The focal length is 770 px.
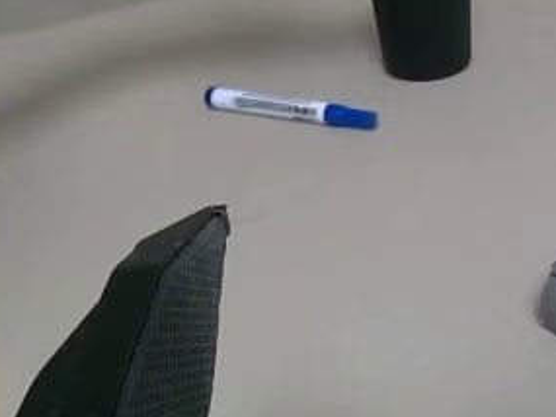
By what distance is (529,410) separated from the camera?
272 mm

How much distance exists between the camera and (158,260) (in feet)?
0.36

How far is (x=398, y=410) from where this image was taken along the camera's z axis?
0.28m

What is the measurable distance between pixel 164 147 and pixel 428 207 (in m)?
0.19

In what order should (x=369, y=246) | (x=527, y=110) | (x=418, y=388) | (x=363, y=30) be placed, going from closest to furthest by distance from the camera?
(x=418, y=388) → (x=369, y=246) → (x=527, y=110) → (x=363, y=30)

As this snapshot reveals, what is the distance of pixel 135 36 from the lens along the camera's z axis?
2.307ft

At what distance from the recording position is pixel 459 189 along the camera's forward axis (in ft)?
1.32

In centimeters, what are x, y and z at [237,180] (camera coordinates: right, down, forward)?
(-2.3, -1.7, 45.6)

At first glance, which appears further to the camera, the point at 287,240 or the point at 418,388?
the point at 287,240

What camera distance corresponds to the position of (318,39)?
2.061ft

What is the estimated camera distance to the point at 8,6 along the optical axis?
106.9 centimetres

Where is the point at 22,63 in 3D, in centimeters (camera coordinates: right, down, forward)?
(-21.5, -12.4, 68.5)

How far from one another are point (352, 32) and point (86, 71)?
217 millimetres

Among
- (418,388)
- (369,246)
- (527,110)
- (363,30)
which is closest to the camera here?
(418,388)

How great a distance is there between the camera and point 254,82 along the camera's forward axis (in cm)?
57.3

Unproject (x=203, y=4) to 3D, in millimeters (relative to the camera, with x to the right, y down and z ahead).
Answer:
(-70, -197, 753)

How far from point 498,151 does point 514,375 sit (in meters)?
0.18

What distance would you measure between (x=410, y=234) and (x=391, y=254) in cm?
1.8

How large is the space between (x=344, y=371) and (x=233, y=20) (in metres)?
0.46

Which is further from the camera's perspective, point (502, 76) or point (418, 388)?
point (502, 76)

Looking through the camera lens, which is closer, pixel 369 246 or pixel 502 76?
pixel 369 246

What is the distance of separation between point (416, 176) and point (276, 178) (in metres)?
0.08

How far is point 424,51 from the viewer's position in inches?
20.27
